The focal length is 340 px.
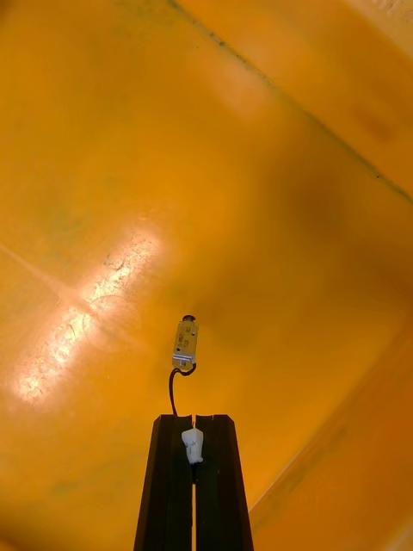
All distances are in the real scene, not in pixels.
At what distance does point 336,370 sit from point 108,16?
0.724ft

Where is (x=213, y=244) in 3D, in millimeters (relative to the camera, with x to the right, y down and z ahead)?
(8, -12, 180)

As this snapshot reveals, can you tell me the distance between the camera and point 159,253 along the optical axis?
0.18 metres

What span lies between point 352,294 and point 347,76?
0.354 feet

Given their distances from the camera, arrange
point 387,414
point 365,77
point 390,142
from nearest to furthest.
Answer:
point 365,77
point 390,142
point 387,414

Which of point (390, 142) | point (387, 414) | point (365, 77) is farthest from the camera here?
point (387, 414)

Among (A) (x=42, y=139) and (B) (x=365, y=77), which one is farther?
(A) (x=42, y=139)

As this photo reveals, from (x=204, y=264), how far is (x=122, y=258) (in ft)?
0.14

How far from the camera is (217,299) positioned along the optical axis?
18.4cm

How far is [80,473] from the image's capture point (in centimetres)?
19.5

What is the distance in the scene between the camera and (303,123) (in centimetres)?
17.2

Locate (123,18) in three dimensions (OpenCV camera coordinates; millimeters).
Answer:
(-37, -123, 165)

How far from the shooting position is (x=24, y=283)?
0.18 m

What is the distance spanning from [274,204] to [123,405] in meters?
0.14

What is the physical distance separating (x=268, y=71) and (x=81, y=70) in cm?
9.3

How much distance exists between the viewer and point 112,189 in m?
0.17

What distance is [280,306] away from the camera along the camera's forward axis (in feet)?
0.61

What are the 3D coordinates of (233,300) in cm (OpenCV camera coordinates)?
(1.9, 1.8, 18.4)

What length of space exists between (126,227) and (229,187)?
0.06m

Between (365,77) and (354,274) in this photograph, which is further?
(354,274)

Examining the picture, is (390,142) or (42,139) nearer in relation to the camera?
(390,142)

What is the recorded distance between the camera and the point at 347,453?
0.17m

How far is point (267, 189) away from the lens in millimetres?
177
